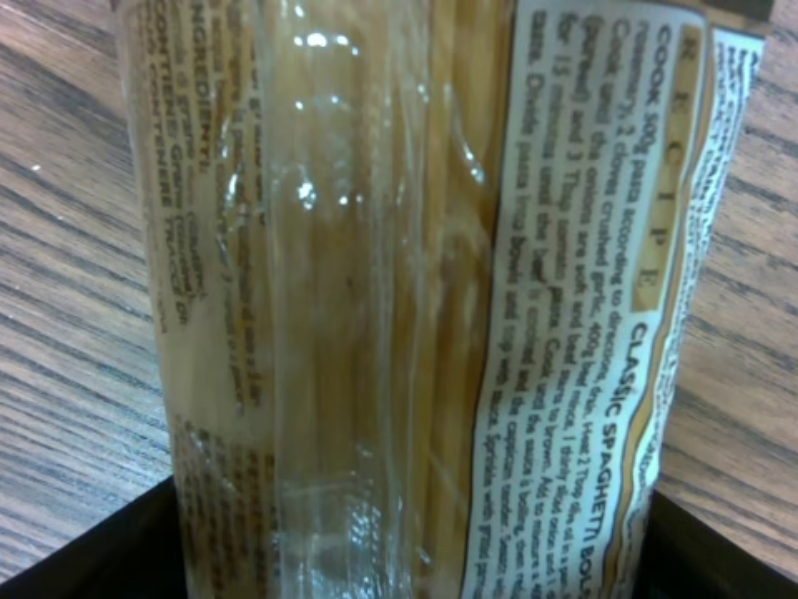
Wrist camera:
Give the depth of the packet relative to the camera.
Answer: 2.4 in, roughly.
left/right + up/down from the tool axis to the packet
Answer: Go 0.1 in to the right and 2.3 in up.
